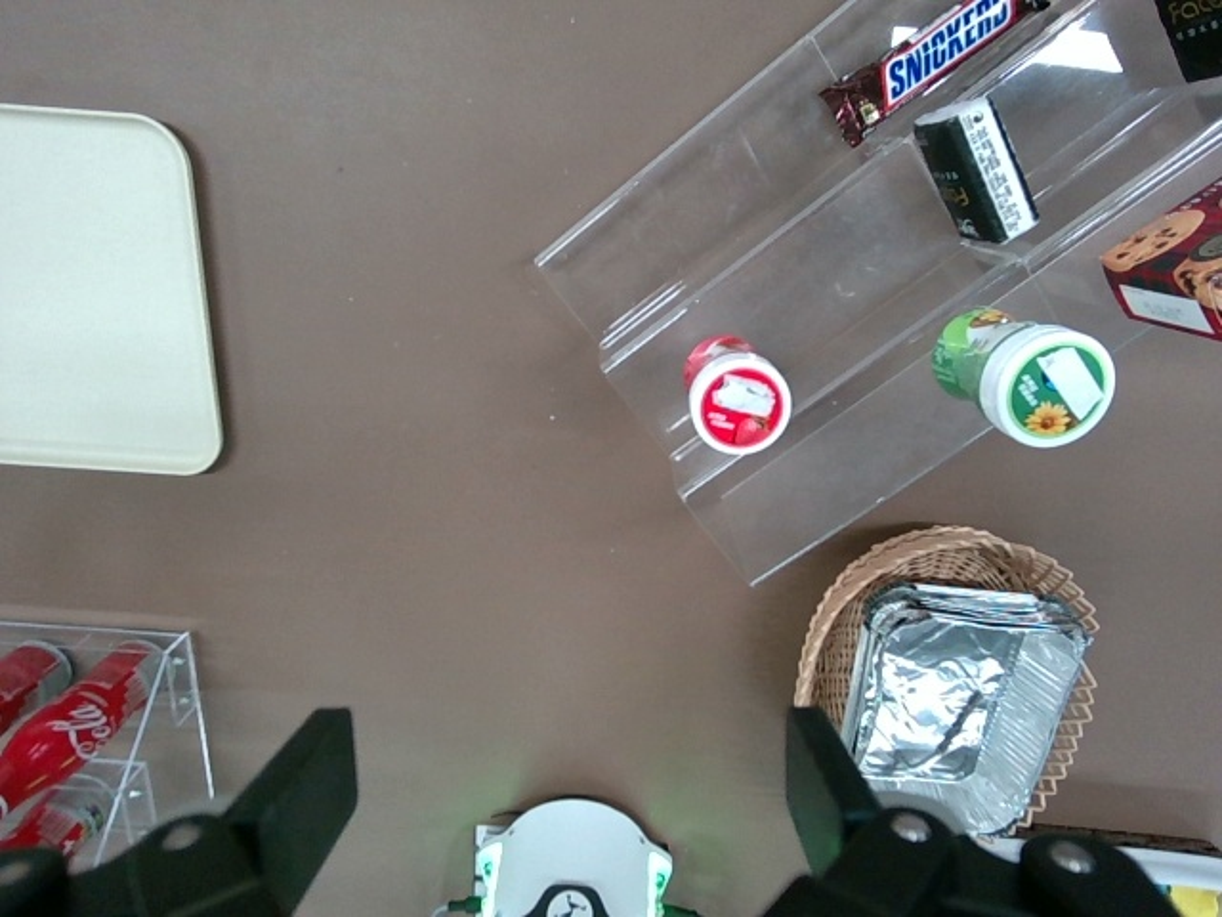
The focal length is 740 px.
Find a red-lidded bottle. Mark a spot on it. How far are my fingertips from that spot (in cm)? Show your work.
Where the fingertips would meet: pixel (573, 712), depth ≈ 15.5 cm
Red-lidded bottle: pixel (65, 734), depth ≈ 53.0 cm
Ahead = object depth - fingertip depth = 53.0 - 15.5 = 37.5 cm
Right of the fingertips ≈ -39.4 cm
Down from the fingertips ≈ 14.7 cm
Total distance = √(ahead² + right² + down²) = √(37.5² + (-39.4)² + 14.7²) = 56.3 cm
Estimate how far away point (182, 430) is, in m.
0.582
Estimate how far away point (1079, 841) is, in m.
0.089
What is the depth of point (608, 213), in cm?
52.8
